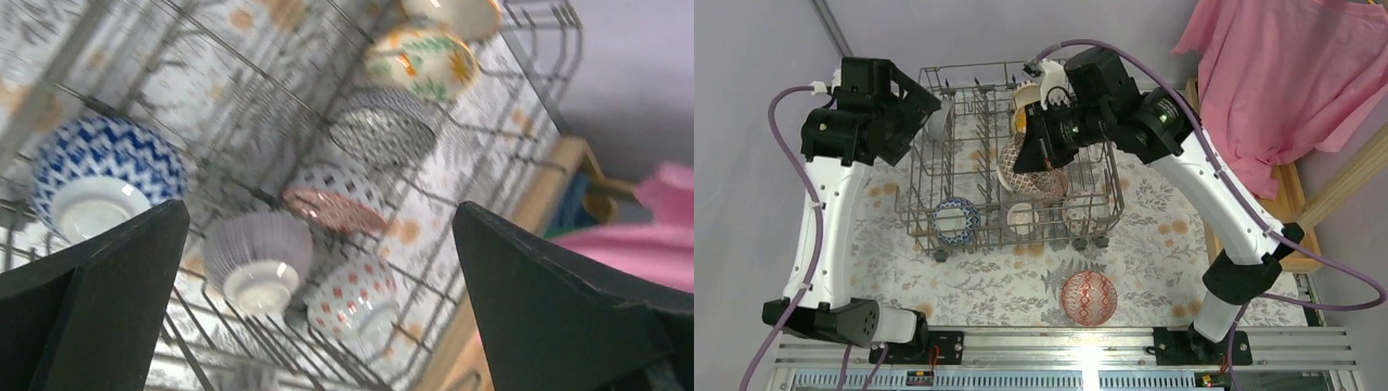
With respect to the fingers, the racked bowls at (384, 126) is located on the right.
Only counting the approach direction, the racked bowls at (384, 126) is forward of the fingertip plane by 26cm.
